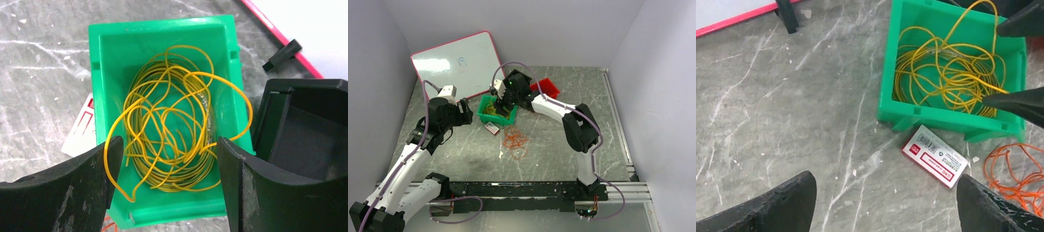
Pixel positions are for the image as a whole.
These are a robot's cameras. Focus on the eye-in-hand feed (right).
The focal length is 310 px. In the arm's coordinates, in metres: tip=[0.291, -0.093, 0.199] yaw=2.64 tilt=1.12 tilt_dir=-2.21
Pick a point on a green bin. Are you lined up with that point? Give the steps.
Green bin: pixel (932, 117)
Spot straight below the gripper: (846, 192)
Gap right in the picture: about 0.068 m
Gap up in the picture: about 0.066 m
Picture right, in the arm's axes = (cos(yaw), sin(yaw)) = (cos(2.64), sin(2.64)) = (-0.877, 0.481)
Picture up, in the arm's axes = (-sin(yaw), cos(yaw)) = (-0.481, -0.877)
Move = gap right * picture right + gap up * picture up = 0.068 * (-0.877, 0.481) + 0.066 * (-0.481, -0.877) = (-0.091, -0.025) m
Goal = tip + move = (0.291, -0.093) + (-0.091, -0.025) = (0.200, -0.118) m
Length of the move = sqrt((-0.091)^2 + (-0.025)^2) = 0.094 m
Lined up (within 0.02 m)? 0.094 >= 0.02, so no
